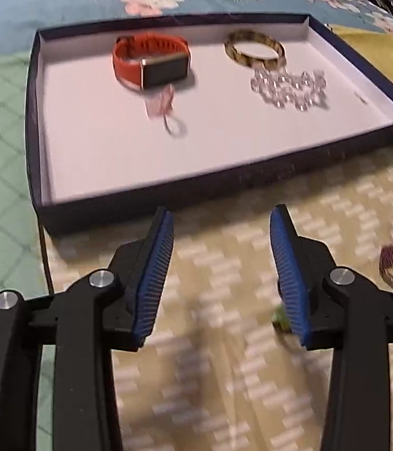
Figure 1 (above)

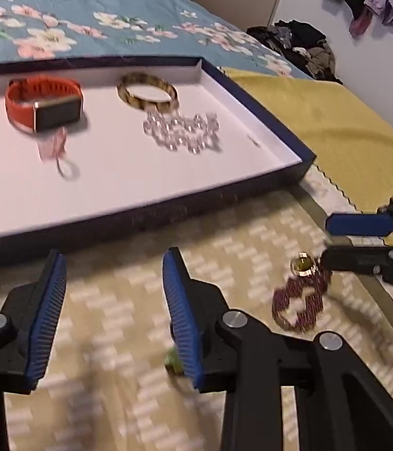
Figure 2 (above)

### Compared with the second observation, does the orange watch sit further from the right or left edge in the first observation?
left

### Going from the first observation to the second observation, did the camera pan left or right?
right

